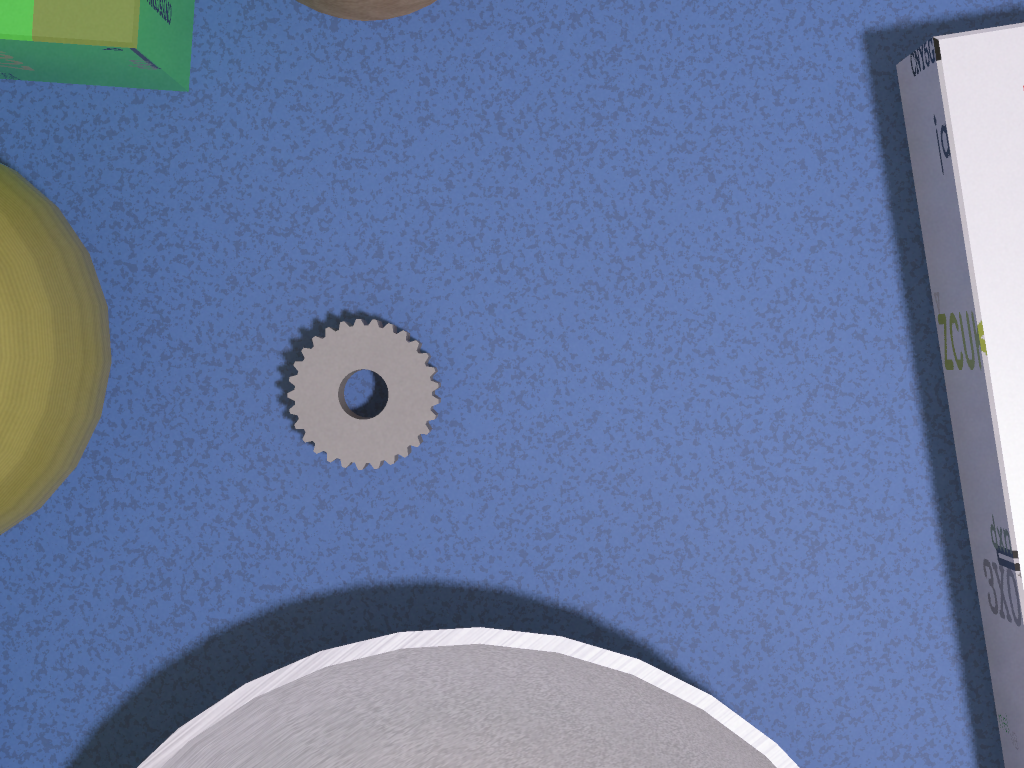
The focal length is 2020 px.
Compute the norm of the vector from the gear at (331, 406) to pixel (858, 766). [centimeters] about 12.9 cm
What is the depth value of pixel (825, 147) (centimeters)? about 40.7 cm
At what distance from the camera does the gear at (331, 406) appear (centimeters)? about 39.3 cm
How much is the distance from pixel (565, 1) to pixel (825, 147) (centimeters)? about 6.0 cm
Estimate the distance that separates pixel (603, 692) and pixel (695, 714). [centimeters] about 1.9 cm
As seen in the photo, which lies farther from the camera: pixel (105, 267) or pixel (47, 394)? pixel (105, 267)
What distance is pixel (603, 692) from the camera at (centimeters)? about 37.9 cm
